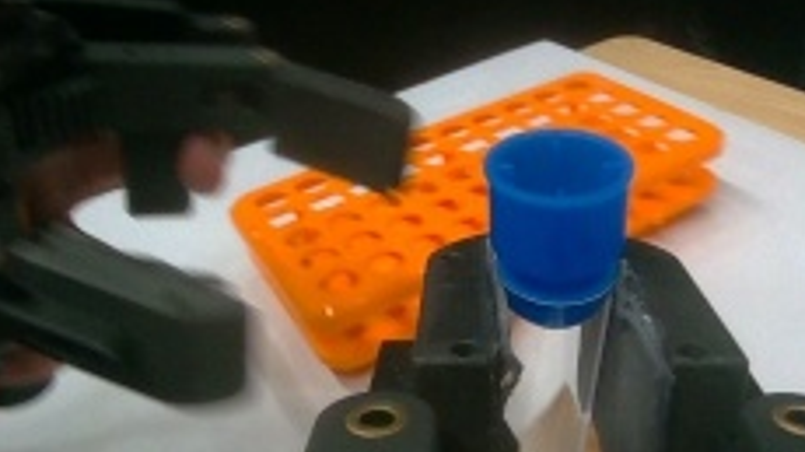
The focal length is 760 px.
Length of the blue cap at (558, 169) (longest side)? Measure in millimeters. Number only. 19
